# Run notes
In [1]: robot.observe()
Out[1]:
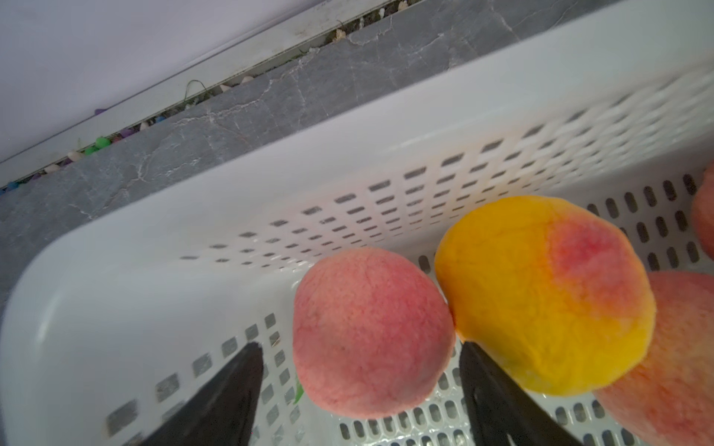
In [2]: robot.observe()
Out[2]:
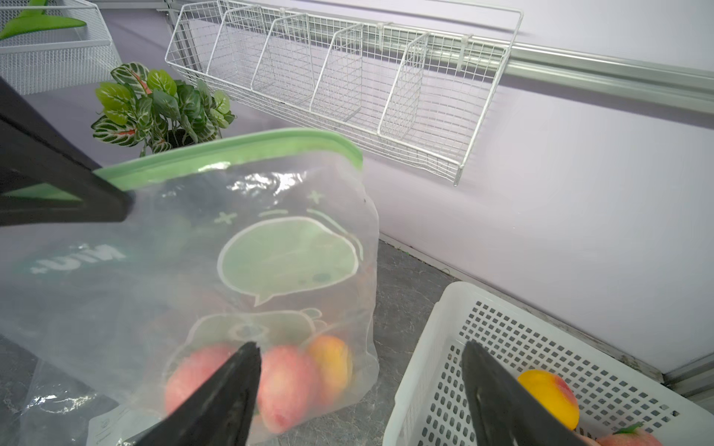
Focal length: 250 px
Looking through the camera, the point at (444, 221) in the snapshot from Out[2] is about 20.2 in away.
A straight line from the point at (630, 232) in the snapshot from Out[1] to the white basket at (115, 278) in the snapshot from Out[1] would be 8.9 in long.
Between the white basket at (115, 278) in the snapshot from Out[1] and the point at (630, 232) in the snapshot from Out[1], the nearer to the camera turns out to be the white basket at (115, 278) in the snapshot from Out[1].
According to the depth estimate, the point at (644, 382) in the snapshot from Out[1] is 3.4 in from the camera.
